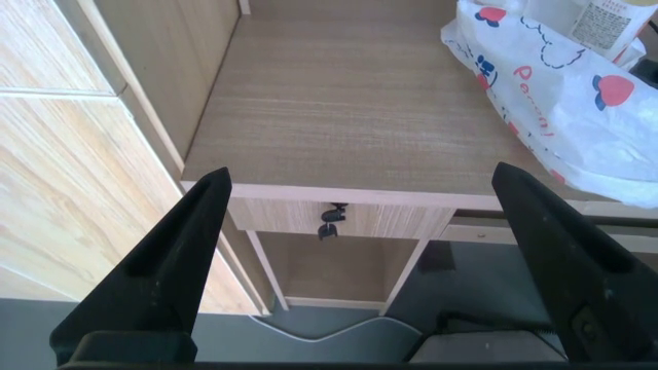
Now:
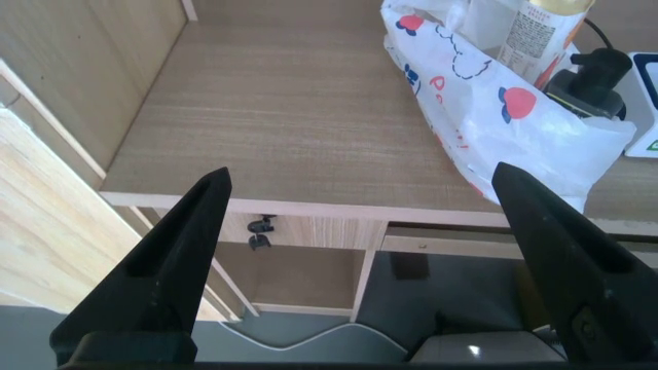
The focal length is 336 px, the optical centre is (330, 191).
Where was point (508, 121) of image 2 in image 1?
[602, 108]
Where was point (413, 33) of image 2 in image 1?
[496, 24]
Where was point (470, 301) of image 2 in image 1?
[497, 294]
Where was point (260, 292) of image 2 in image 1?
[293, 286]
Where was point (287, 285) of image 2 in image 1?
[320, 279]
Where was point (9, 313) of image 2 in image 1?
[40, 309]
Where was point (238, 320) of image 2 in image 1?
[268, 314]
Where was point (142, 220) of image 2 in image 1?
hidden
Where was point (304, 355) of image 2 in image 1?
[336, 348]
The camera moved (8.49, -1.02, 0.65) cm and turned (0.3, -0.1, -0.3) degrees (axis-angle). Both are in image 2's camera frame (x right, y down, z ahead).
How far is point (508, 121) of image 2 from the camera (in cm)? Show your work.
Same point in image 1: (602, 108)
Lens distortion: small
Corrected for the turn = (602, 108) rotated by (-0.3, 0.1, 0.3) degrees = (603, 111)
Disparity in x = 603 - 508 = 95 px
Pixels from centre = 603 - 330 = 273 px
Depth = (focal length * move right - pixels from centre * move ahead) / disparity = (336 * 8.49 - 273 * 0.65) / 95 = (2852.64 - 177.45) / 95 = 2675.19 / 95 = 28.2 cm
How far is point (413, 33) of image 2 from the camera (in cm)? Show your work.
Same point in image 1: (496, 24)
Lens distortion: small
Corrected for the turn = (496, 24) rotated by (-0.3, 0.1, 0.3) degrees = (497, 27)
Disparity in x = 497 - 413 = 84 px
Pixels from centre = 497 - 330 = 167 px
Depth = (focal length * move right - pixels from centre * move ahead) / disparity = (336 * 8.49 - 167 * 0.65) / 84 = (2852.64 - 108.55) / 84 = 2744.09 / 84 = 32.7 cm
